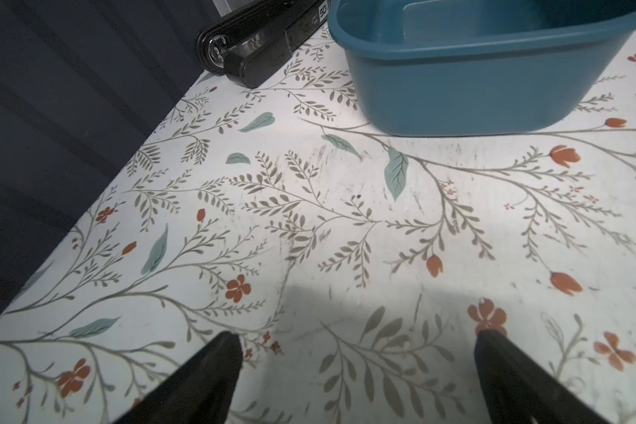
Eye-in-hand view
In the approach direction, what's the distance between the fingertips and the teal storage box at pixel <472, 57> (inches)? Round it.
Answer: 3 in
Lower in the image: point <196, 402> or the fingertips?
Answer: point <196, 402>
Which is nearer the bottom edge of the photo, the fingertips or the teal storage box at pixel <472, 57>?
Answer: the fingertips
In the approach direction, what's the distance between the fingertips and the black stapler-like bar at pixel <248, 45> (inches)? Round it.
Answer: 8 in
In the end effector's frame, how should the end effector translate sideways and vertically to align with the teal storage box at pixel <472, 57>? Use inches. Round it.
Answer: right by 2 in, up by 4 in
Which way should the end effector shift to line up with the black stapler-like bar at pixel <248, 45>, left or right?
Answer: left
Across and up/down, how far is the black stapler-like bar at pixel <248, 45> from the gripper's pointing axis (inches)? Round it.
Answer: left by 4 in, up by 4 in
